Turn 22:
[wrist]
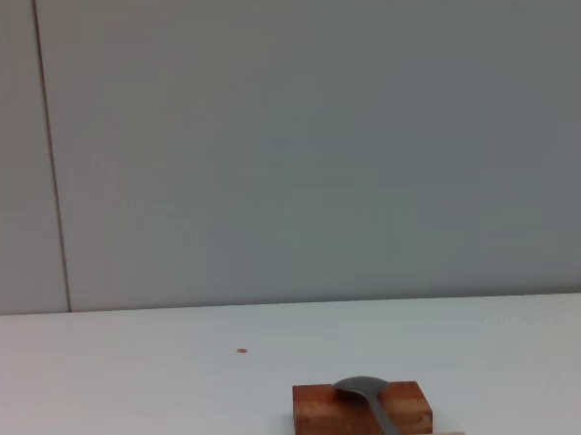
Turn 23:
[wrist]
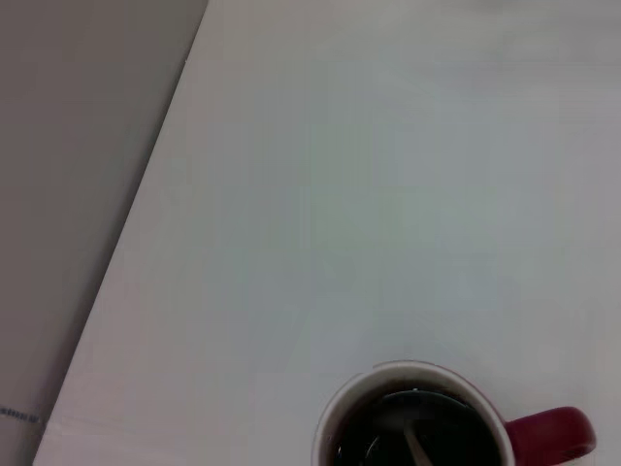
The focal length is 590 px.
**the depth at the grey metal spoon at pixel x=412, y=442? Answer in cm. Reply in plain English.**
The picture puts the grey metal spoon at pixel x=412, y=442 at a depth of 28.9 cm.

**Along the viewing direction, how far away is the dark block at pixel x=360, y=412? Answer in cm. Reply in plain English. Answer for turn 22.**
The dark block at pixel x=360, y=412 sits 26.0 cm from the camera.

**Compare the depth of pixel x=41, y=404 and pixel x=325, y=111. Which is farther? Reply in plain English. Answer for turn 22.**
In terms of distance to the camera, between pixel x=41, y=404 and pixel x=325, y=111 the larger belongs to pixel x=325, y=111.

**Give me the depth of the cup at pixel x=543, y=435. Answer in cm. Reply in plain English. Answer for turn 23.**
The estimated depth of the cup at pixel x=543, y=435 from the camera is 24.3 cm.

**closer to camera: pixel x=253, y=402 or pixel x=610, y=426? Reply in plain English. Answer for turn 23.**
For pixel x=253, y=402 versus pixel x=610, y=426, closer to the camera is pixel x=610, y=426.

